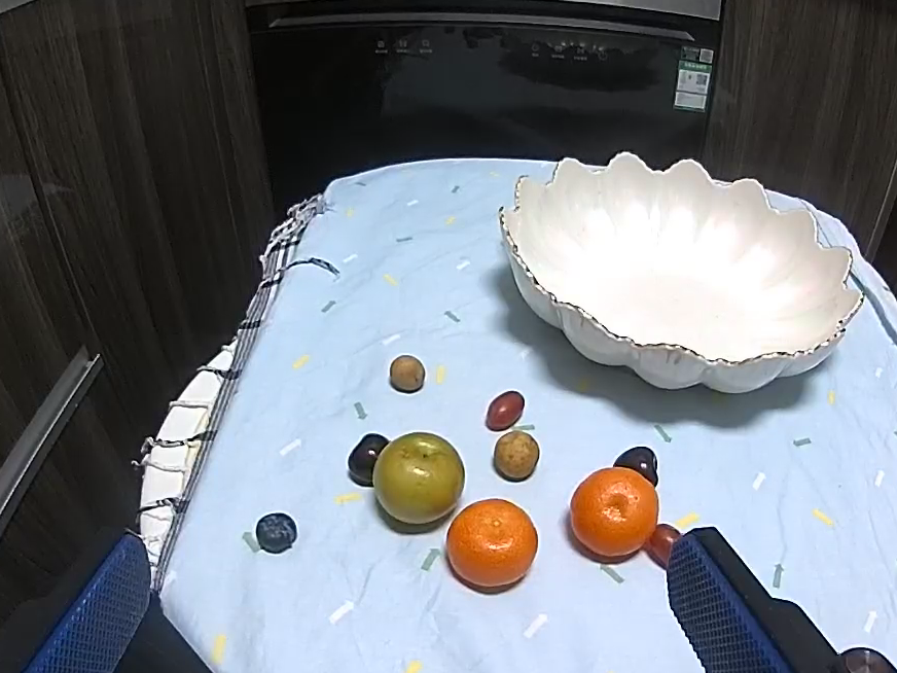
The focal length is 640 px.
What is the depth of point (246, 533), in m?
0.33
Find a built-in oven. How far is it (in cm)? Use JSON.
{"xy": [477, 83], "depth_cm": 72.0}
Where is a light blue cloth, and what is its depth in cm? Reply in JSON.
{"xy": [517, 642], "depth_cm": 27.7}
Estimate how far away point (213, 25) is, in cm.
69.3
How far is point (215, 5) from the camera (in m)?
0.68
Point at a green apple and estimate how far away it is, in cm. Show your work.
Pixel: (418, 482)
Opposite edges: (418, 432), (418, 525)
Apparent size = 525 - 432 = 93 px
Real size ≈ 4.7 cm
Distance from the camera = focal length · real size / apparent size = 640 · 4.7 / 93 = 32.3 cm
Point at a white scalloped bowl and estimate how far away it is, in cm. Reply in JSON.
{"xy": [681, 281], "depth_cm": 49.3}
